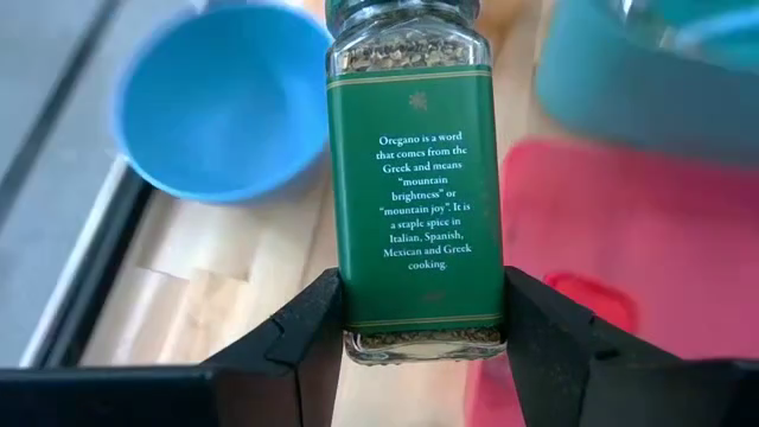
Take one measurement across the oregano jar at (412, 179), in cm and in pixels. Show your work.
Actual size ≈ 4.0 cm
Edges: (334, 184), (496, 174)
Size in the image = √((496 − 334)² + (184 − 174)²) = 162 px
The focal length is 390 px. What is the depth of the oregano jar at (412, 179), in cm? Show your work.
Depth = focal length × actual size ÷ size in the image = 390 × 4.0 ÷ 162 = 9.6 cm
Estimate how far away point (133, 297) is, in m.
0.279
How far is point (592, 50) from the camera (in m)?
0.214
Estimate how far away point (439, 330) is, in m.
0.091
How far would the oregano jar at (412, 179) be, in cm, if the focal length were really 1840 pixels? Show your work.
Depth = focal length × actual size ÷ size in the image = 1840 × 4.0 ÷ 162 = 45.4 cm
